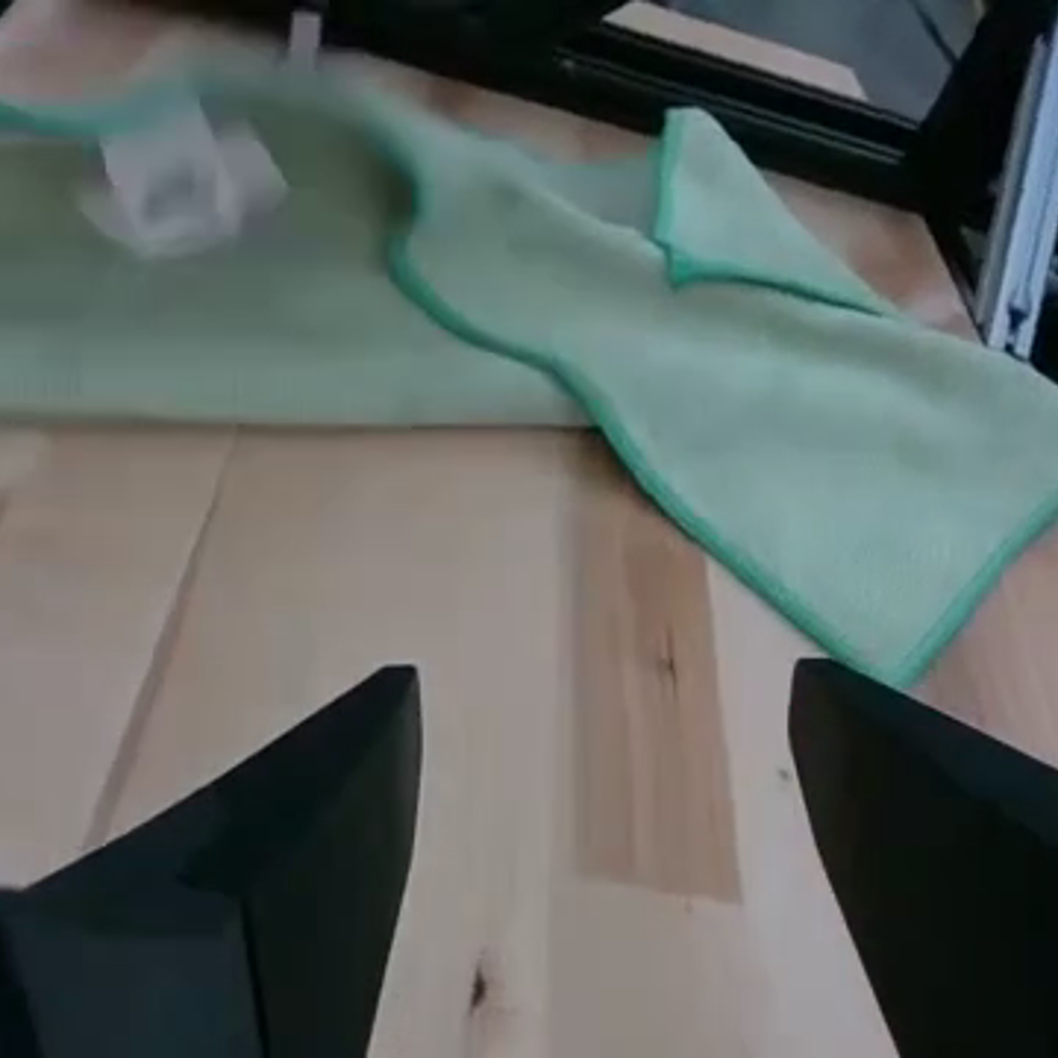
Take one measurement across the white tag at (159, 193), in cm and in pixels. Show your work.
Actual span ≈ 5.8 cm
Edges: (95, 222), (262, 148)
Span in pixels = sqrt((262 - 95)^2 + (222 - 148)^2) = 183 px
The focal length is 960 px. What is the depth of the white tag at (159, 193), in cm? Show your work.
Distance = focal length * actual span / span in pixels = 960 * 5.8 / 183 = 30.4 cm
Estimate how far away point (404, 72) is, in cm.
43.5
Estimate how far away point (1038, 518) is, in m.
0.31
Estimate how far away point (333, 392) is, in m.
0.26
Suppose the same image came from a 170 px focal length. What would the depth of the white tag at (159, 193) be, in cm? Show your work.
Distance = focal length * actual span / span in pixels = 170 * 5.8 / 183 = 5.4 cm
